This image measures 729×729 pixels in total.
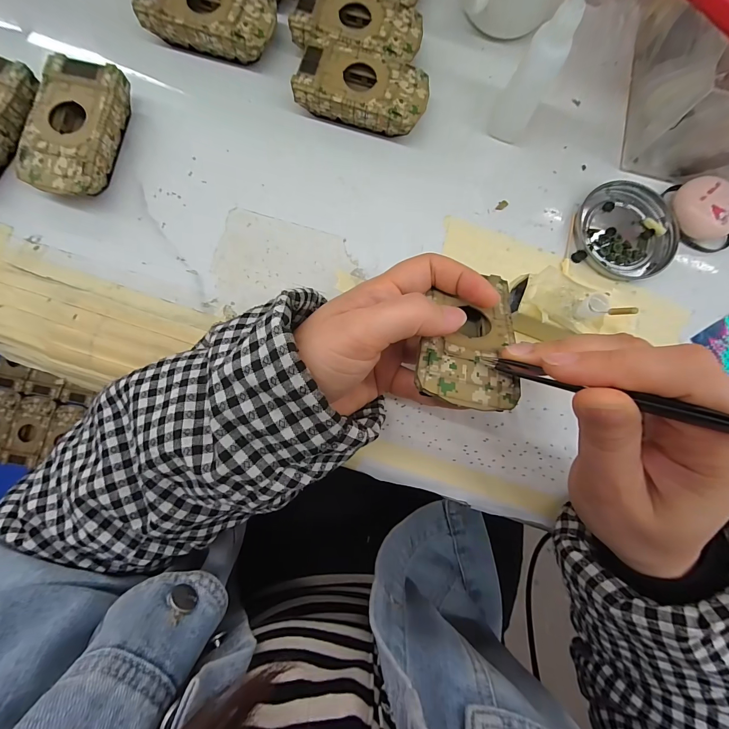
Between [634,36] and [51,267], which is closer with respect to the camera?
[51,267]

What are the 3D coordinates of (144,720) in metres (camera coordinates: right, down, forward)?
(-0.095, 0.154, 0.144)

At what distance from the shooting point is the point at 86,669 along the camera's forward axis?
142 mm

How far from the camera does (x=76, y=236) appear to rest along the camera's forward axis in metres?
0.243

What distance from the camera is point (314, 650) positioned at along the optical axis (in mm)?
201

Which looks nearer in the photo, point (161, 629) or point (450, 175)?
point (161, 629)

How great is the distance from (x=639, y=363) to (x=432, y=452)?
5.64 inches

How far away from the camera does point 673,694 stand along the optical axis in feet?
0.648

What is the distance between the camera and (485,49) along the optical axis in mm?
281

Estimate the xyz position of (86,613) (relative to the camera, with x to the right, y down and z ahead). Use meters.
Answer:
(-0.153, 0.137, 0.183)

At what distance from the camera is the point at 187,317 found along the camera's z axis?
0.238 meters

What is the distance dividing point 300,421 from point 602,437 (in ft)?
0.398

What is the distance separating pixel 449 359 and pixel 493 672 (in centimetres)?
22.0

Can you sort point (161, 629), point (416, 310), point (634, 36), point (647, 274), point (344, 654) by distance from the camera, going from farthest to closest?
point (634, 36)
point (647, 274)
point (344, 654)
point (161, 629)
point (416, 310)

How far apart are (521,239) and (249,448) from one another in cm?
25.0

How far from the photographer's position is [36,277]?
23.4 cm

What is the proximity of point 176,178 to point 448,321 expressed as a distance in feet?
0.783

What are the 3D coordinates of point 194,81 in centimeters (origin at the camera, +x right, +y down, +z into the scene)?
(-13.6, -22.5, 26.4)

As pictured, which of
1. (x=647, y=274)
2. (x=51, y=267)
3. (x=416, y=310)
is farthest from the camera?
(x=647, y=274)

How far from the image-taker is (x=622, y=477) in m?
0.131

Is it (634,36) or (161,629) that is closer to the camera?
(161,629)

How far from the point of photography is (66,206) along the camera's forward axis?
24.3 centimetres

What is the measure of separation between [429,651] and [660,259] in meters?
0.336
